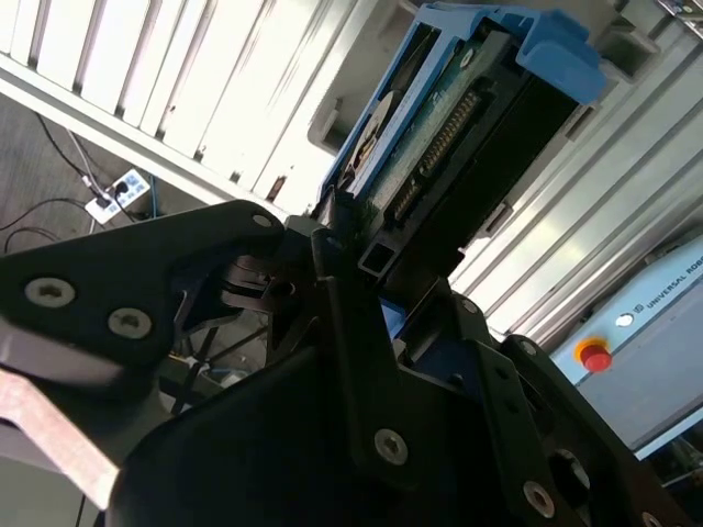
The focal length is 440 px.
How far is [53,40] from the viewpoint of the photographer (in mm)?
376

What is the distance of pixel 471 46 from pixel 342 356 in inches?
3.75

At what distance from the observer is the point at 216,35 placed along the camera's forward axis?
370 millimetres

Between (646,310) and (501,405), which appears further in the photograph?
(646,310)

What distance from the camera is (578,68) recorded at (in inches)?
3.71

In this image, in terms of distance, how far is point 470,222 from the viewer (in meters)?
0.119

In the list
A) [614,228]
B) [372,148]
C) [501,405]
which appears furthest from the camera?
[614,228]

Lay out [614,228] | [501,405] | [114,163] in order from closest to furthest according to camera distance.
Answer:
1. [501,405]
2. [614,228]
3. [114,163]

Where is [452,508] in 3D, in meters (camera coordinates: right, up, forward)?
(0.016, -0.038, 0.067)

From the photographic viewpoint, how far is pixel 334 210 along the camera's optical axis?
148 millimetres

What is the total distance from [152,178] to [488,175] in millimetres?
1375

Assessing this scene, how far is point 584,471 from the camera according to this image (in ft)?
0.306

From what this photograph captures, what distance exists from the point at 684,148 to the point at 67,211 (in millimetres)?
1586

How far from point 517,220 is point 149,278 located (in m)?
0.425

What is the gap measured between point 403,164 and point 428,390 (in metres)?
0.069

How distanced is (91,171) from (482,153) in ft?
4.884

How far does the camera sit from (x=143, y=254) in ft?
0.271

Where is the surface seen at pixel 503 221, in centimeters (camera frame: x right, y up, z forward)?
(14.7, 3.8, 41.4)

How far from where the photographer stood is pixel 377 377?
0.251 ft

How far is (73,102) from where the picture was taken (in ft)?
1.312

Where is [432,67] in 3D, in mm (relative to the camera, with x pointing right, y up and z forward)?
(26, 61, 135)

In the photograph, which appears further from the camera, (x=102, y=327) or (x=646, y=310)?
(x=646, y=310)

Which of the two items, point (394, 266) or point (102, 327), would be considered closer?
point (102, 327)
